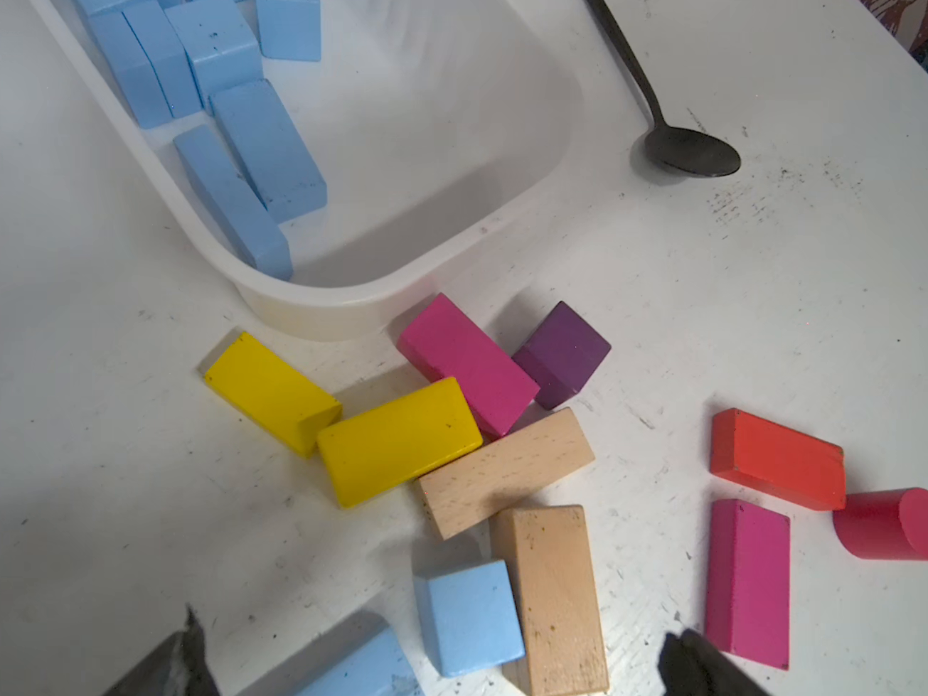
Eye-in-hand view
Prompt: Suppose a haze effect is added that grows stronger toward the top of the picture; which of the blue cube at (468, 619) or the purple block at (564, 350) looks hazier?
Response: the purple block

Prompt: To come at the plain wooden block at (540, 539) from its side facing the gripper, should you approach it from its right or left, in the camera's view?
Response: left

Prompt: Suppose the gripper picks items starting from the bottom of the frame and working up. Which of the blue cube at (468, 619) or the purple block at (564, 350) does it pick first?
Response: the blue cube

